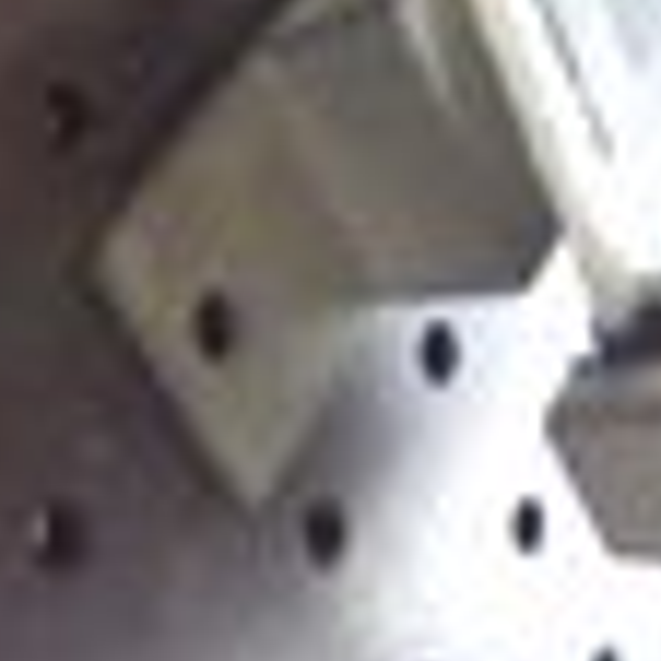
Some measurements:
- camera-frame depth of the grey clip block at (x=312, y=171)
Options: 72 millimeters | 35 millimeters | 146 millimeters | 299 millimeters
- 146 millimeters
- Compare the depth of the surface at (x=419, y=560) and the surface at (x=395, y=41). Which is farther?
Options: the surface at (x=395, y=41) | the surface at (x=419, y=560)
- the surface at (x=419, y=560)
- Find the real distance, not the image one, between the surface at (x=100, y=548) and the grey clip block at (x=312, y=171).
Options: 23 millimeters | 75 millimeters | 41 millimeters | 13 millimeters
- 41 millimeters
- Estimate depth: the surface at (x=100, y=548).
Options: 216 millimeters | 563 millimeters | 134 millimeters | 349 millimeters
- 134 millimeters
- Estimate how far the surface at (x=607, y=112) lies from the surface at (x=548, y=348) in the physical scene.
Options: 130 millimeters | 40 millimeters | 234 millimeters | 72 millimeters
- 40 millimeters
